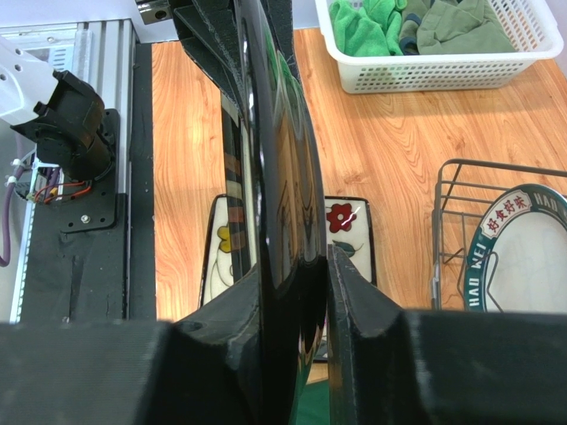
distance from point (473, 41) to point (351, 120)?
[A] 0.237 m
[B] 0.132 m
[A]
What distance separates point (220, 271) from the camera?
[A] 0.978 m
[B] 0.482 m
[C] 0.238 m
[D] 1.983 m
[B]
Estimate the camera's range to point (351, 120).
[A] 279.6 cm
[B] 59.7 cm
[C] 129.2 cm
[B]
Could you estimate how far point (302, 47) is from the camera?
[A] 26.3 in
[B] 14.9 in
[A]
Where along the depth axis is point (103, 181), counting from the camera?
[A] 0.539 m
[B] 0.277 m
[A]
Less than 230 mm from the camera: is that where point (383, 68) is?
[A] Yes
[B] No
[B]
